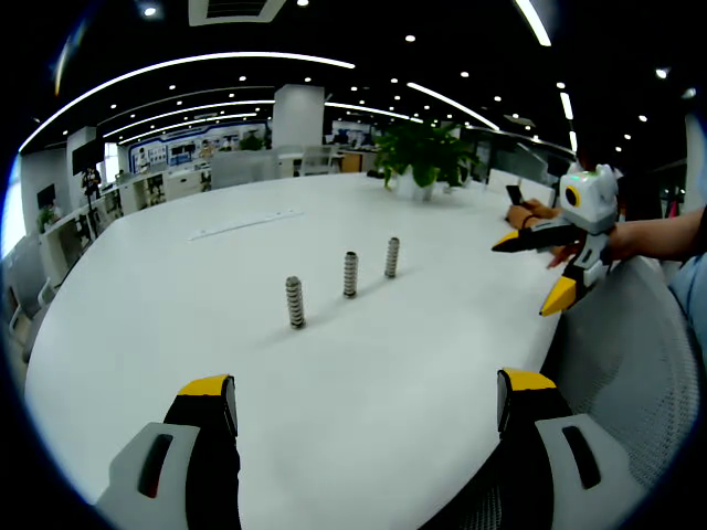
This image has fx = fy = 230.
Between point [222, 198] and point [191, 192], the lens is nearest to point [222, 198].
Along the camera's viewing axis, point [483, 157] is 5571 mm out.
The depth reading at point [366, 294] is 301 mm.
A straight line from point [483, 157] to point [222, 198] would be 6905 mm long.
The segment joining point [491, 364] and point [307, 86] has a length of 6639 mm.
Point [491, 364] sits 203 mm from the camera.
